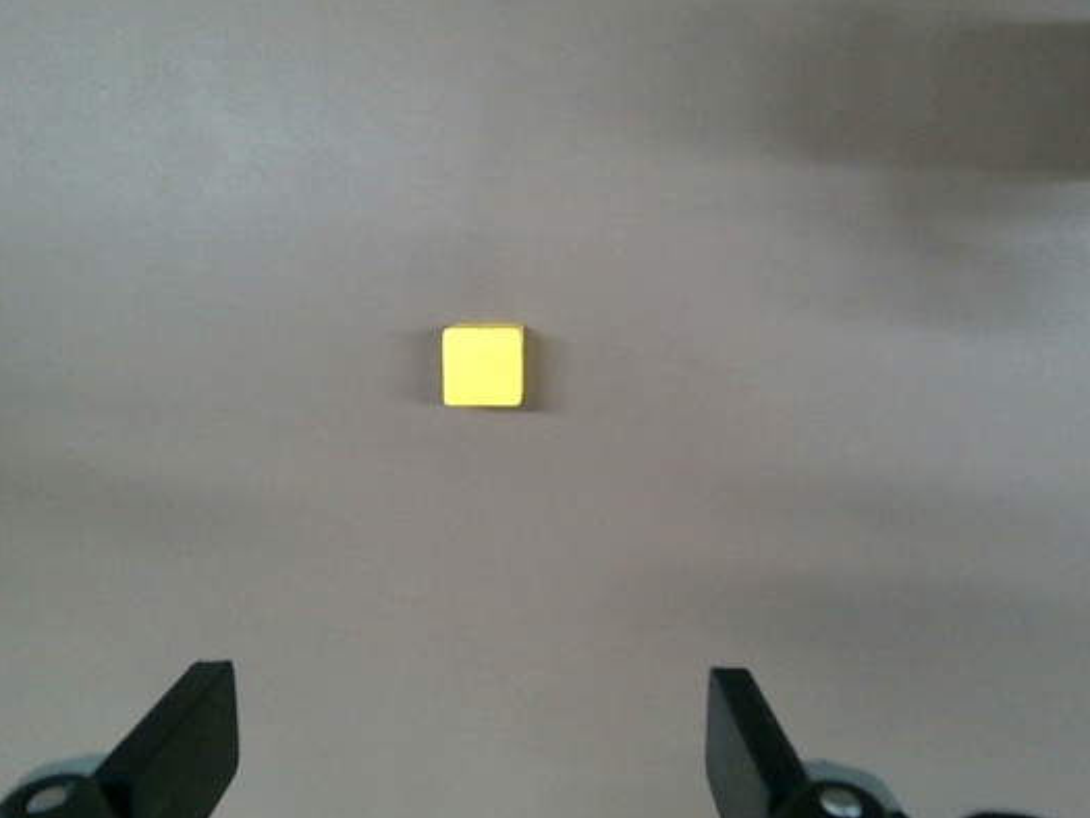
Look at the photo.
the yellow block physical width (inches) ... 2
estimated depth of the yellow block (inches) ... 20
